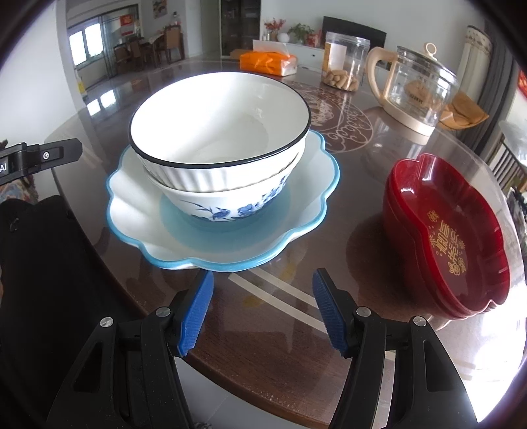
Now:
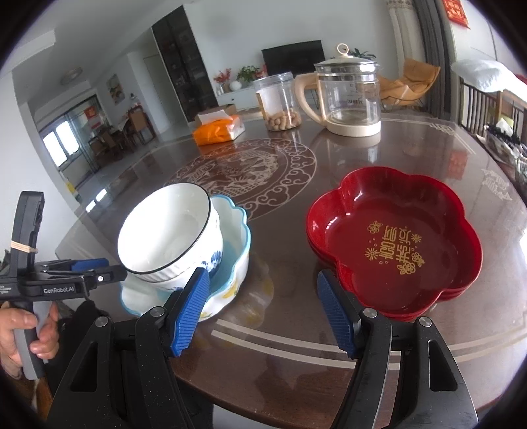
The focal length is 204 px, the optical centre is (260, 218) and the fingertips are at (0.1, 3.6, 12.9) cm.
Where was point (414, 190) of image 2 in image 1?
[467, 201]
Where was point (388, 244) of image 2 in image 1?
[443, 238]
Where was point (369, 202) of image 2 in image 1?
[430, 190]
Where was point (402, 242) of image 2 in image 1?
[452, 242]
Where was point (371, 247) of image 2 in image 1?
[430, 233]
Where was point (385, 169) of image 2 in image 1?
[452, 169]
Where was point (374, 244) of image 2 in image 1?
[432, 232]
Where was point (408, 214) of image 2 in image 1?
[457, 219]
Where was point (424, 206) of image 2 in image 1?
[470, 219]
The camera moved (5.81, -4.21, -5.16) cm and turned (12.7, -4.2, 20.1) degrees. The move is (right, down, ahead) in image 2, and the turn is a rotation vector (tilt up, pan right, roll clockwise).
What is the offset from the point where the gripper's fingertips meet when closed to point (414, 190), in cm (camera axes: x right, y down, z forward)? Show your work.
In image 1: (467, 201)
Lens distortion: too large to triangulate
Estimated depth ≈ 18.9 cm
Right of the camera ≈ 18.1 cm
Down from the camera ≈ -3.3 cm
Offset = (right, down, depth) − fingertips = (18.1, -3.3, 18.9) − (0.1, 3.6, 12.9) = (18.0, -6.9, 6.0) cm
Between the fingers? no
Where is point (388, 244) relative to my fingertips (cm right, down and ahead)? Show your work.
In image 1: (443, 238)
Lens distortion: too large to triangulate
Estimated depth ≈ 17.4 cm
Right of the camera ≈ 12.8 cm
Down from the camera ≈ 2.6 cm
Offset = (right, down, depth) − fingertips = (12.8, 2.6, 17.4) − (0.1, 3.6, 12.9) = (12.7, -1.0, 4.5) cm
Between the fingers? no
